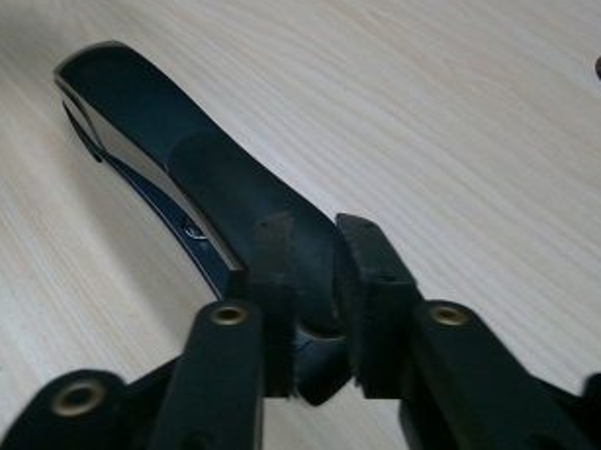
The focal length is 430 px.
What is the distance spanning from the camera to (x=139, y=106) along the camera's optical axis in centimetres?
19.6

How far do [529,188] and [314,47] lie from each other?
0.571 feet

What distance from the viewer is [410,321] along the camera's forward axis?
0.075 meters

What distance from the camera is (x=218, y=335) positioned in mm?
66

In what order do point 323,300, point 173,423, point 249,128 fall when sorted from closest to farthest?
point 173,423 < point 323,300 < point 249,128

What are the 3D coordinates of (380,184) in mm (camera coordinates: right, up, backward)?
(48, 24, -262)

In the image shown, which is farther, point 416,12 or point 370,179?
point 416,12

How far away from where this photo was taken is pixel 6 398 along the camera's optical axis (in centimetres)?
19.9

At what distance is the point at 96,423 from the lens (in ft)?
0.172

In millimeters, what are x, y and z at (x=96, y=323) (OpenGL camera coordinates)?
(-107, -52, -217)

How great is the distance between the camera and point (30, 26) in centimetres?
31.3

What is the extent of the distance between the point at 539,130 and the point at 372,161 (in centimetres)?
11.4

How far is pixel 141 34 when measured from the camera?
0.313 metres

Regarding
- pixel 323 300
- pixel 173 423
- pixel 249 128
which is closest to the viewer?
pixel 173 423

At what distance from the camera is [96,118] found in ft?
0.677

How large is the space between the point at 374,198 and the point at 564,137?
0.442ft

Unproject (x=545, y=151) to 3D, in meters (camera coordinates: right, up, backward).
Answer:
(0.154, 0.047, -0.277)

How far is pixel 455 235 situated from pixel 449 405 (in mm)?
203

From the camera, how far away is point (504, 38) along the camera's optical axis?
12.71 inches

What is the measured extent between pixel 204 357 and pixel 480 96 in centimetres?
29.2

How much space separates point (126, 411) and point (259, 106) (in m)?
0.251

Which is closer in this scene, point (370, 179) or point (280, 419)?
point (280, 419)

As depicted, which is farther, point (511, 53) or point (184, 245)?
point (511, 53)
